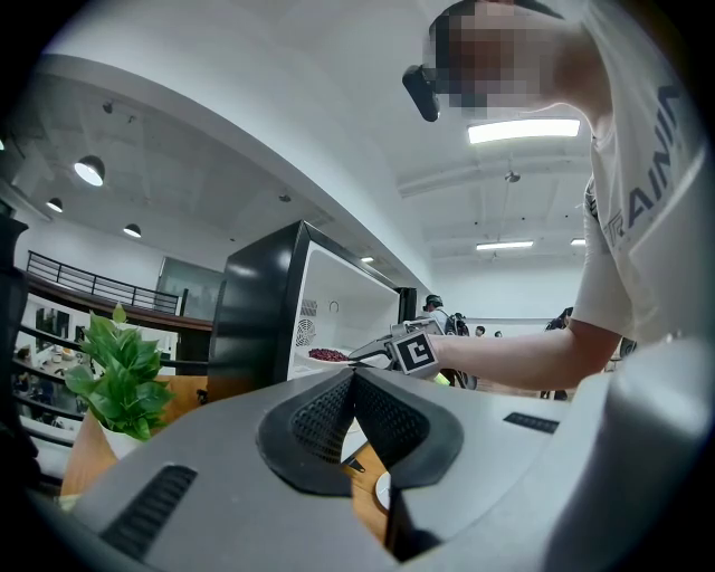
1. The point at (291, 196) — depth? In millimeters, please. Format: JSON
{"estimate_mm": 2575}
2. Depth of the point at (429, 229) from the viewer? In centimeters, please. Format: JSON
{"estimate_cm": 372.1}
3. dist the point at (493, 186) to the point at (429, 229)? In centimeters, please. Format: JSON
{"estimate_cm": 172.4}
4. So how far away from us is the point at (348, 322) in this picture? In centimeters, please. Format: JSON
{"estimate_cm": 59.0}
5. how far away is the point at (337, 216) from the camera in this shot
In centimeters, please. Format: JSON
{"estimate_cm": 169.5}
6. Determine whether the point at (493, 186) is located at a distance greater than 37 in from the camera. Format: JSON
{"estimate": true}
